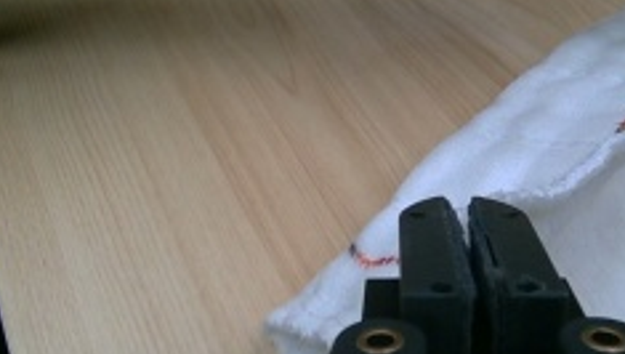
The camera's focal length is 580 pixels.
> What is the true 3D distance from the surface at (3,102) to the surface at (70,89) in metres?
Around 0.025 m
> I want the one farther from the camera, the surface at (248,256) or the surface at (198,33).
The surface at (198,33)
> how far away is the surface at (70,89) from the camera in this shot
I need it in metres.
Around 0.264 m
